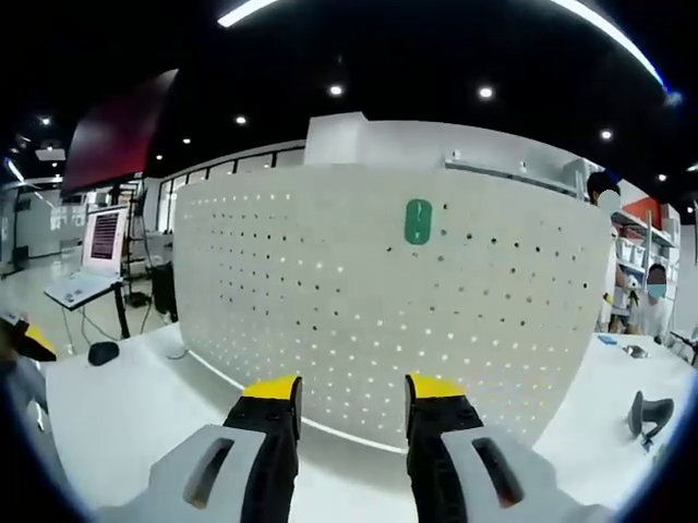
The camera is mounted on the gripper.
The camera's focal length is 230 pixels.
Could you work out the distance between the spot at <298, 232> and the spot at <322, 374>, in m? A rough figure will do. 0.18 meters
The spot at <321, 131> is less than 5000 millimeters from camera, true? yes
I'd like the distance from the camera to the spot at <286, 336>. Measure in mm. 290 millimeters
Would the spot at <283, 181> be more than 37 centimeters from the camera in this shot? no
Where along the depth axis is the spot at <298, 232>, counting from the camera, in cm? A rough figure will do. 26 centimeters
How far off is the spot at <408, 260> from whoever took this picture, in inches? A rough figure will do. 9 inches
